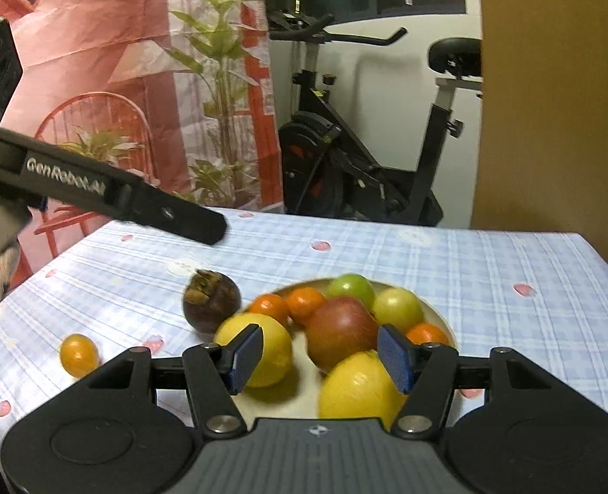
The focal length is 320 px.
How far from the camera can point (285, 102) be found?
1562mm

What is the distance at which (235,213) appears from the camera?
0.584m

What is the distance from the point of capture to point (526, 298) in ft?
0.994

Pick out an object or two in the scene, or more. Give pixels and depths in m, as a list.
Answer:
- exercise bike (364, 171): 0.917 m
- checked tablecloth (495, 276): 0.347 m

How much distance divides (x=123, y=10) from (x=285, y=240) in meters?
0.944

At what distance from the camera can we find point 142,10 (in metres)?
0.750

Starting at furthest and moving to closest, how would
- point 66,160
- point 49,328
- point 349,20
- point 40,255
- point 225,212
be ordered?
point 349,20
point 40,255
point 225,212
point 49,328
point 66,160

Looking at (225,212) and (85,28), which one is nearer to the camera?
(225,212)

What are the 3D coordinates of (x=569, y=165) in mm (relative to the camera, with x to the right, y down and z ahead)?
(437, -136, 398)

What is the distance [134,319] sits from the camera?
1.107 feet

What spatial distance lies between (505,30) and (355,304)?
522 millimetres

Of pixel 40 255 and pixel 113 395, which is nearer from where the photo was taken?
pixel 113 395

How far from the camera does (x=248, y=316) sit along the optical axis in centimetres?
24.9

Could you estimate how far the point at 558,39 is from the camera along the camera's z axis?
0.317m

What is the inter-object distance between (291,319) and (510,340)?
8.46 inches

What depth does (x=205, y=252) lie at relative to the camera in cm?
46.3

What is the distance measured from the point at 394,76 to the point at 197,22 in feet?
2.656

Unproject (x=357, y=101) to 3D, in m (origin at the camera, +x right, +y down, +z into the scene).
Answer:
(0.243, -0.672, 1.396)
